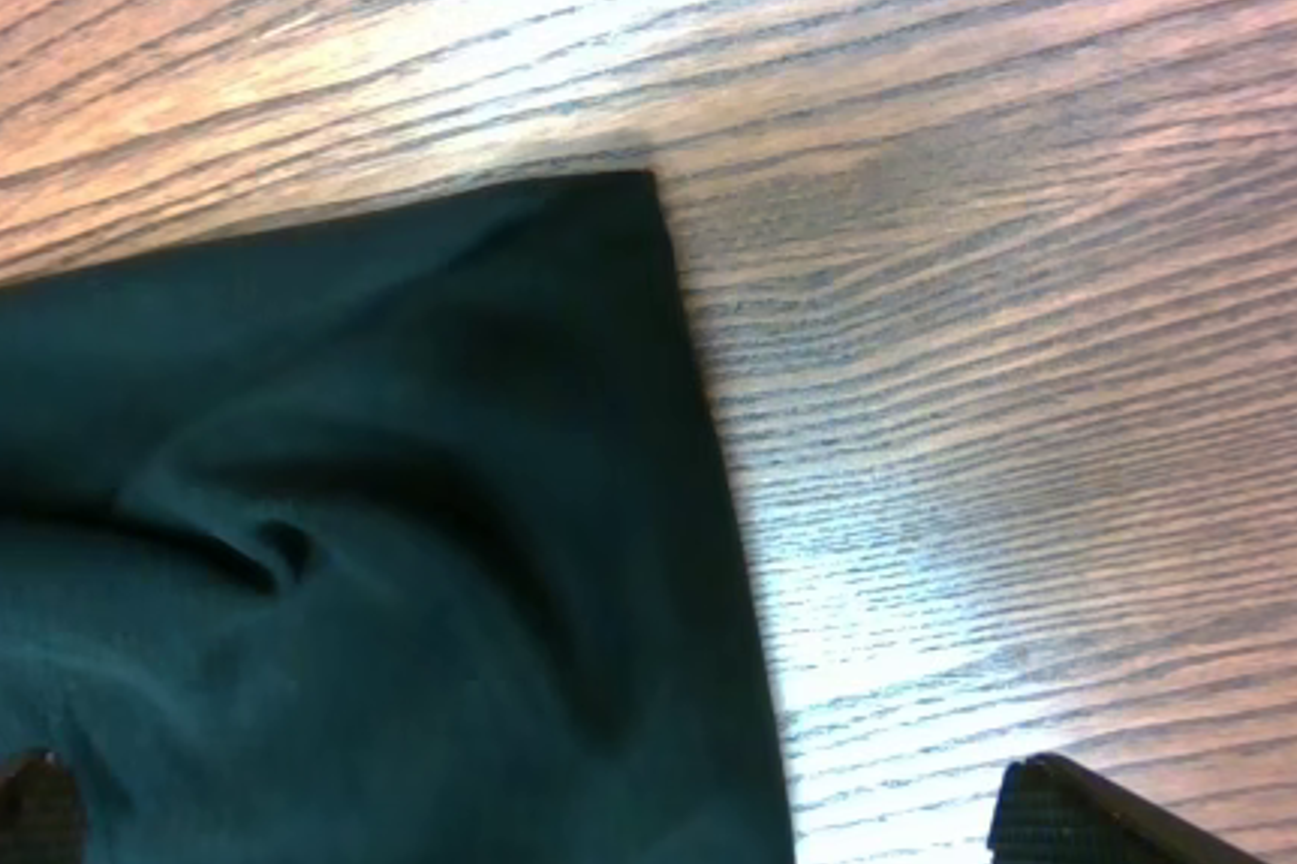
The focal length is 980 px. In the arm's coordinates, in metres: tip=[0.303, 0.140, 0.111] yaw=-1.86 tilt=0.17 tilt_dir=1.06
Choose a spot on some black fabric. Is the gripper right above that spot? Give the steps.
Black fabric: pixel (239, 516)
Spot straight below the gripper: (631, 407)
Error right in the picture ≈ -0.082 m
Error up in the picture ≈ -0.026 m
Picture right, in the arm's axes = (cos(yaw), sin(yaw)) = (cos(-1.86), sin(-1.86)) = (-0.285, -0.958)
Picture up, in the arm's axes = (-sin(yaw), cos(yaw)) = (0.958, -0.285)
Move = error right × picture right + error up × picture up = -0.082 × (-0.285, -0.958) + (-0.026) × (0.958, -0.285) = (-0.002, 0.086) m
New position = tip + move = (0.303, 0.140) + (-0.002, 0.086) = (0.301, 0.226) m
Length of the move = √((-0.002)² + 0.086²) = 0.086 m
Lined up (within 0.02 m)? 0.086 ≥ 0.02, so no
